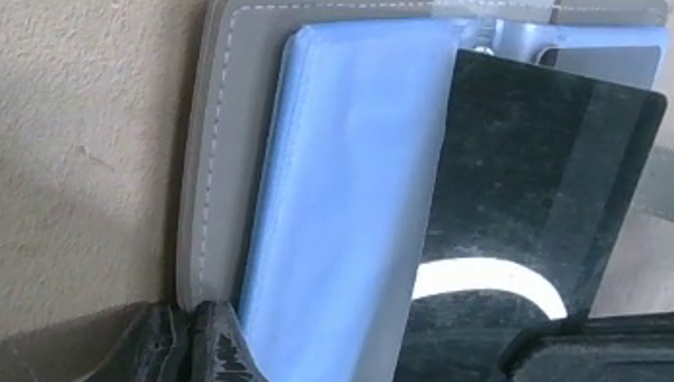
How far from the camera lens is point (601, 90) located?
182mm

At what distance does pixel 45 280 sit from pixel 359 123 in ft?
0.20

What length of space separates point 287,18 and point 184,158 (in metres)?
0.03

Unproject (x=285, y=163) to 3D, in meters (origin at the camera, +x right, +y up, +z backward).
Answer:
(-0.009, 0.005, -0.144)

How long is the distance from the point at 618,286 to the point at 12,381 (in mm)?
221

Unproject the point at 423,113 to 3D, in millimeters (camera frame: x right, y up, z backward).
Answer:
(16, 15, -167)

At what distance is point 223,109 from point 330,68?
0.066 ft

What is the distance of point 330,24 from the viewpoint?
144 millimetres

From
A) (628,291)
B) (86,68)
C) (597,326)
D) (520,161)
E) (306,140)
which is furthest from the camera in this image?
(628,291)

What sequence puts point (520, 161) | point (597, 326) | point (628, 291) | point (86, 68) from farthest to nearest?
point (628, 291)
point (597, 326)
point (520, 161)
point (86, 68)

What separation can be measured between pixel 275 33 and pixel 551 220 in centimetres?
8.3

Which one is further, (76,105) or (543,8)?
(543,8)

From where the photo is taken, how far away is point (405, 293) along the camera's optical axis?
7.21 inches

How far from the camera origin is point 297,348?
164mm

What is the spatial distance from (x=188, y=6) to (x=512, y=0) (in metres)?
0.09

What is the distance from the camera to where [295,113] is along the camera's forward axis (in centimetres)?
14.1

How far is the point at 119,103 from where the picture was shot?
128 mm

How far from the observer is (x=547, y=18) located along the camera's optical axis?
7.72 inches

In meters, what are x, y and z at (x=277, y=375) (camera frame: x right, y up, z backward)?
(-0.012, -0.036, -0.162)

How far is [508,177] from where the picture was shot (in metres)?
0.18

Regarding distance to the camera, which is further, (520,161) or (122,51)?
(520,161)

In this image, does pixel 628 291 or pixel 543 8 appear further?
pixel 628 291

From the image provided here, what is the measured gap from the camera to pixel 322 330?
0.549 feet
